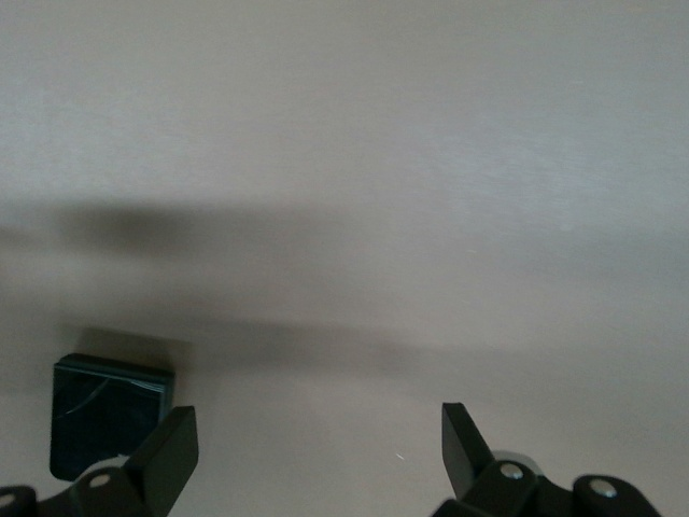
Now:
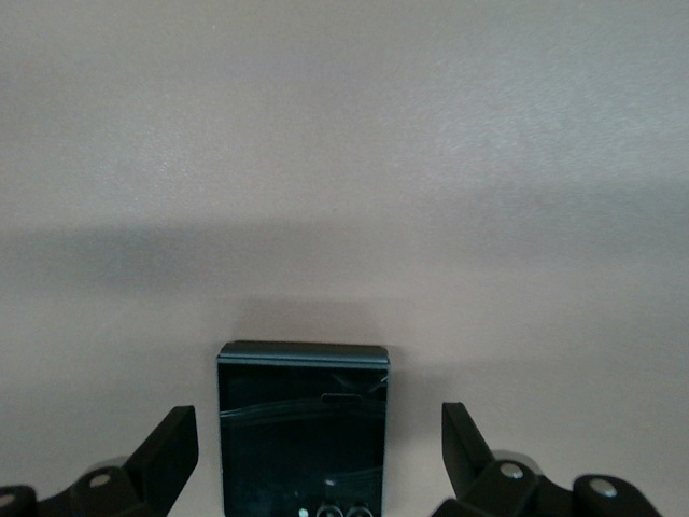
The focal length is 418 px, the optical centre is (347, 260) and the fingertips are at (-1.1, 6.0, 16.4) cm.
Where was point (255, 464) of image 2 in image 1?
[74, 439]
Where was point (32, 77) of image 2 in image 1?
out of view
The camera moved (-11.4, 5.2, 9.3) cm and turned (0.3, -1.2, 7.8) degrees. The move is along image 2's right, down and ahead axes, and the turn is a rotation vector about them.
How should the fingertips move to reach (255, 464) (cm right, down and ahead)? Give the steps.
Same point in image 1: (74, 439)
Lens distortion: small
Corrected for the turn = (74, 439) rotated by (-0.3, 1.2, -7.8) degrees = (112, 474)
Shift in x = 112 - 255 = -143 px
Pixels from centre = 112 - 347 = -235 px
Depth = (focal length * move right - pixels from centre * move ahead) / shift = (418 * (-11.4) - (-235) * 9.3) / (-143) = (-4765.2 - (-2185.5)) / (-143) = -2579.7 / (-143) = 18.0 cm
Right of the camera = (x - centre x) * depth / focal length = (255 - 347) * 18.0 / 418 = -4.0 cm
Down from the camera = (y - centre y) * depth / focal length = (464 - 260) * 18.0 / 418 = 8.8 cm
Offset = (right, down, depth) - fingertips = (-4.0, 8.8, 18.0) - (-1.1, 6.0, 16.4) = (-2.9, 2.8, 1.6) cm
Between the fingers? no
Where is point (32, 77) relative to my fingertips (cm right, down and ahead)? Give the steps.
Same point in image 1: out of view, so can't triangulate
Estimated depth: about 16.8 cm
Right of the camera: about -12.8 cm
Down from the camera: about -7.5 cm
Offset = (right, down, depth) - fingertips = (-12.8, -7.5, 16.8) - (-1.1, 6.0, 16.4) = (-11.7, -13.5, 0.4) cm
Between the fingers? no
